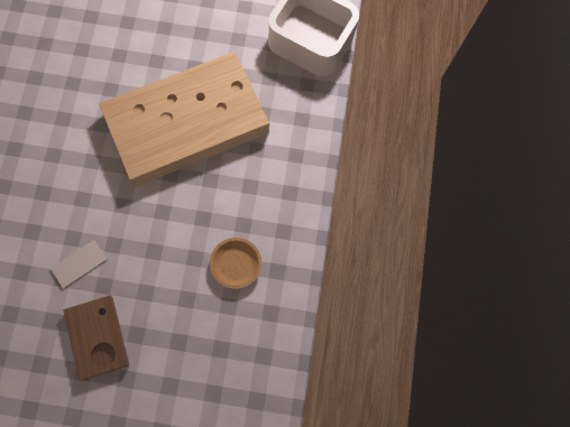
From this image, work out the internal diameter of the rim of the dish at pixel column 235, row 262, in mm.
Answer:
56
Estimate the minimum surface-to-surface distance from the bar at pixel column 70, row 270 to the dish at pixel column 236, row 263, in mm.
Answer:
130
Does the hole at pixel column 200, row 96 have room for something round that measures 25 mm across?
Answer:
No
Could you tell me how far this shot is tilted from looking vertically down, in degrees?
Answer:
15
